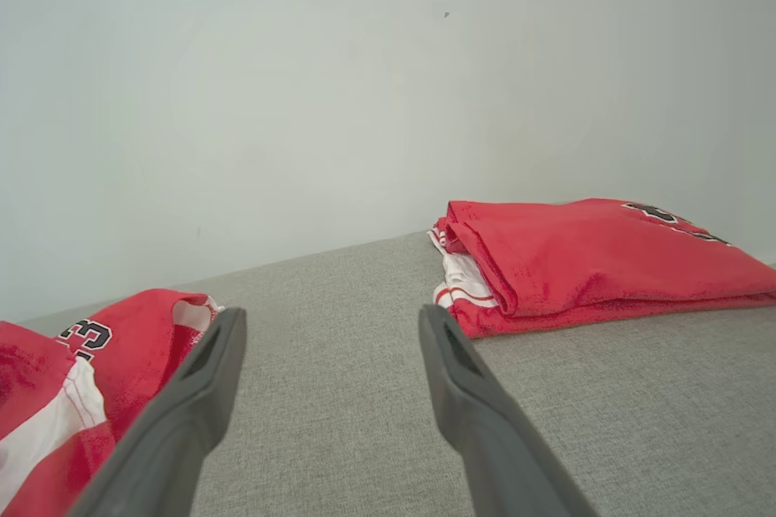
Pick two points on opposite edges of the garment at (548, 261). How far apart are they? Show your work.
True span ≈ 20.0 cm
Edge pixels: (445, 270), (736, 247)
Span in pixels = √((736 − 445)² + (270 − 247)²) = 292 px
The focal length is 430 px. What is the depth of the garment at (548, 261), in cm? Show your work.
Distance = focal length × true span / span in pixels = 430 × 20.0 / 292 = 29.5 cm
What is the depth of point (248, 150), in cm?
57.3
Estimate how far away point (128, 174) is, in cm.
57.4
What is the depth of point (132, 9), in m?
0.490
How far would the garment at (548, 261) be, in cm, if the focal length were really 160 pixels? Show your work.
Distance = focal length × true span / span in pixels = 160 × 20.0 / 292 = 11.0 cm
